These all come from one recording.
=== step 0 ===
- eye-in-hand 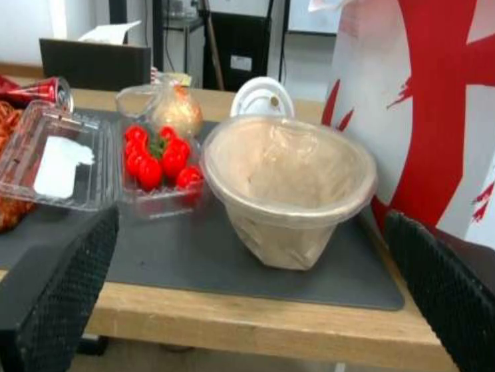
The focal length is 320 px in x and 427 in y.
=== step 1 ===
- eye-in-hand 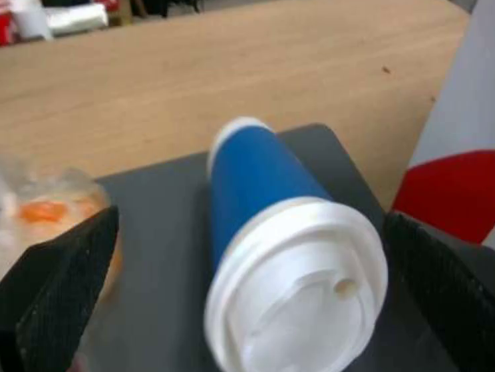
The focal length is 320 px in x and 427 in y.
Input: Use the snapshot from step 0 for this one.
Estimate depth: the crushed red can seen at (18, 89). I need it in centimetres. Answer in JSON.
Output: {"estimate_cm": 49}
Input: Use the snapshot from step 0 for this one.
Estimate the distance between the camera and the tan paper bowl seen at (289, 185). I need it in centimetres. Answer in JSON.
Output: {"estimate_cm": 34}
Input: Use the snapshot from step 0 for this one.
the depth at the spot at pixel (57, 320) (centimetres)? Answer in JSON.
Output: {"estimate_cm": 8}
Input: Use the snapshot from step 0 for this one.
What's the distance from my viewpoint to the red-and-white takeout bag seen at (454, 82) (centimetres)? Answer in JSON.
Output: {"estimate_cm": 24}
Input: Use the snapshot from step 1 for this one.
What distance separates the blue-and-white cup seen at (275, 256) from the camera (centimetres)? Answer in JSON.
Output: {"estimate_cm": 13}
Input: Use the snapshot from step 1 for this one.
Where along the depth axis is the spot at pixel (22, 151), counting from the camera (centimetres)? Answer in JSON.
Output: {"estimate_cm": 30}
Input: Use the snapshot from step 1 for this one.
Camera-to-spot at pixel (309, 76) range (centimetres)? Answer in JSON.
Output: {"estimate_cm": 39}
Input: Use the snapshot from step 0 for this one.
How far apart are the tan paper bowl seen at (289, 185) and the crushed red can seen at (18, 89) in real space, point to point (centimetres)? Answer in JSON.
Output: {"estimate_cm": 45}
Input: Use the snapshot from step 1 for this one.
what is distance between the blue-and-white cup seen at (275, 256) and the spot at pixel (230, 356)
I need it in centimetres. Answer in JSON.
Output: {"estimate_cm": 5}
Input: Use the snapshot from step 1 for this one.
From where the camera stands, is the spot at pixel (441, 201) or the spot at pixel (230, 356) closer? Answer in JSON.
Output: {"estimate": "spot at pixel (230, 356)"}
